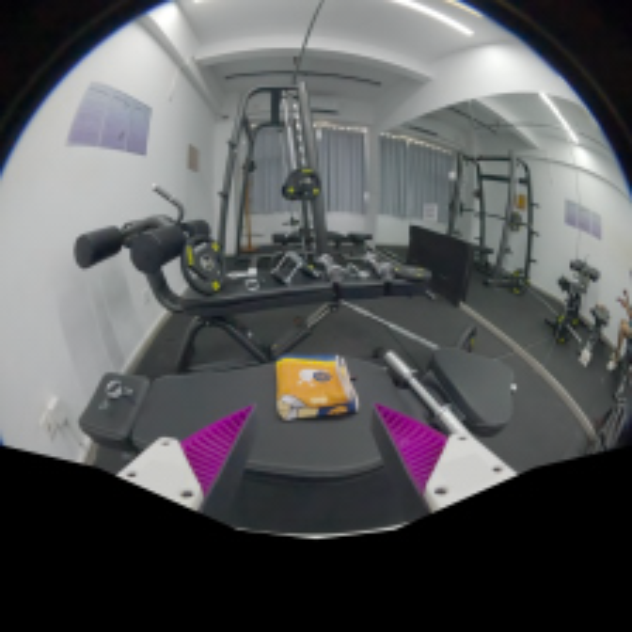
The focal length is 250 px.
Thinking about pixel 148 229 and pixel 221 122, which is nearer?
pixel 148 229

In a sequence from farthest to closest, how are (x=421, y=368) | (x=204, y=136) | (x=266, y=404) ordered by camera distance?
(x=204, y=136) → (x=421, y=368) → (x=266, y=404)

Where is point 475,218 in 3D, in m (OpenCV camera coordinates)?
(3.721, -2.258, 4.561)

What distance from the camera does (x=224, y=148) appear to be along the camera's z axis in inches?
126.47

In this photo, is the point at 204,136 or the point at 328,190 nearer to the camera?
the point at 204,136

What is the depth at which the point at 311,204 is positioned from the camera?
2283mm

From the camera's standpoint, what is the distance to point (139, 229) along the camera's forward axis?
0.83 m

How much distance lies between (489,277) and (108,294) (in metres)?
4.75

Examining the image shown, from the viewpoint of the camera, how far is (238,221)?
11.699 ft

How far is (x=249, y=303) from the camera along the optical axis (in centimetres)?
97.7

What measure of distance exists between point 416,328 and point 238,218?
3.09 metres

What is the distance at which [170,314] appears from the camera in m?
2.11

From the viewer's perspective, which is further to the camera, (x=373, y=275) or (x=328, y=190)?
(x=328, y=190)

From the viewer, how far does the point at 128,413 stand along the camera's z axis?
45.3 cm

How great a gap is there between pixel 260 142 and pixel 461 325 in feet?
15.02

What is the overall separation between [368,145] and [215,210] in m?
3.26

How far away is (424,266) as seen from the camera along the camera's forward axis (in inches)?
115.77

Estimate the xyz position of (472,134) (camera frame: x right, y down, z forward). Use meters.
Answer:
(3.687, -4.274, 3.605)

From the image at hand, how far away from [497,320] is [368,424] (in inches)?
96.18

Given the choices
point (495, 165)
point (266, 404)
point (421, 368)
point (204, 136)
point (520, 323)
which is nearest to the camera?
point (266, 404)

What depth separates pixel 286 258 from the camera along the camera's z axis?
46.11 inches

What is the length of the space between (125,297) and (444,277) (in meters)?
3.05

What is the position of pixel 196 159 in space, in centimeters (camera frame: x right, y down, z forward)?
(-155.5, -201.4, 242.8)
